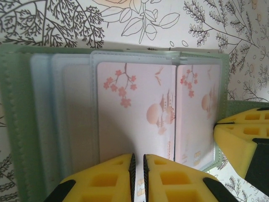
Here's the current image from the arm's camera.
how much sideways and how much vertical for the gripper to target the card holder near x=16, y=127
5.5 cm to the left and 3.0 cm up, then it's aligned.
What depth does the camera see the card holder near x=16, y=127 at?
Around 7.3 cm.
